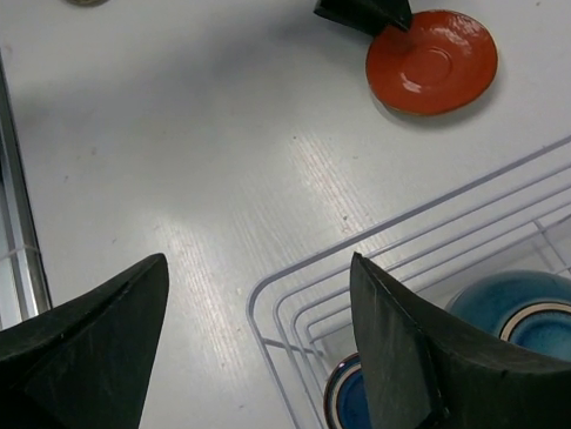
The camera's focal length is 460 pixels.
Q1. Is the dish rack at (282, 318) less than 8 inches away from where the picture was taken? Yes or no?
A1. No.

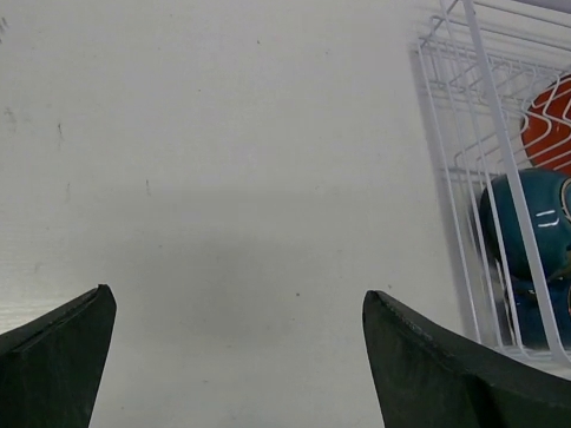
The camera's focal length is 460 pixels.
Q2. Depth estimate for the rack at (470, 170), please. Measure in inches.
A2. 21.7 inches.

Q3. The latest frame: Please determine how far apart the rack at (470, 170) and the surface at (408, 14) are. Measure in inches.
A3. 8.6 inches.

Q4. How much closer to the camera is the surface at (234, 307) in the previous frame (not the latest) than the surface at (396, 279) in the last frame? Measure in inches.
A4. 2.4 inches.

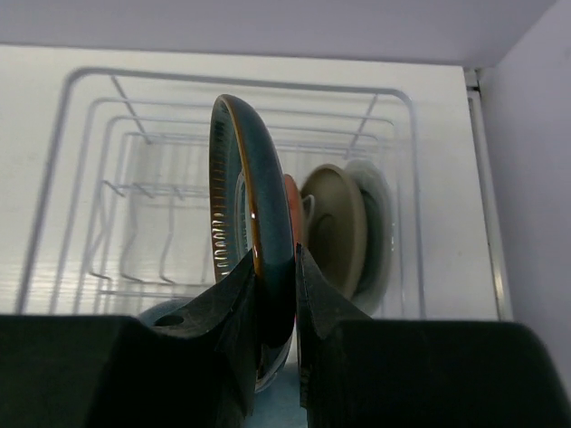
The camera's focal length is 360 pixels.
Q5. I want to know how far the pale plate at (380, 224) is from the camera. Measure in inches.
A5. 10.7 inches.

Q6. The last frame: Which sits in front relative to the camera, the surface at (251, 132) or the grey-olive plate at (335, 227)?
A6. The surface at (251, 132).

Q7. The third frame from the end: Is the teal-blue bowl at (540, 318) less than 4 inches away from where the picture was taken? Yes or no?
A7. No.

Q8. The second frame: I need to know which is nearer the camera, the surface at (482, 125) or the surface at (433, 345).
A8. The surface at (433, 345).

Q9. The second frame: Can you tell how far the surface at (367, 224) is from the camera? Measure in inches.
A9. 18.4 inches.

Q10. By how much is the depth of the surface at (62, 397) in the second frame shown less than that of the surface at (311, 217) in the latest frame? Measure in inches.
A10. 8.9 inches.

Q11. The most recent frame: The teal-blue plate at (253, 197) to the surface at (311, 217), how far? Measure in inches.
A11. 8.3 inches.

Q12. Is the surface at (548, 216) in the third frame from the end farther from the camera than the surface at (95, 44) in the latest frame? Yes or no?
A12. No.

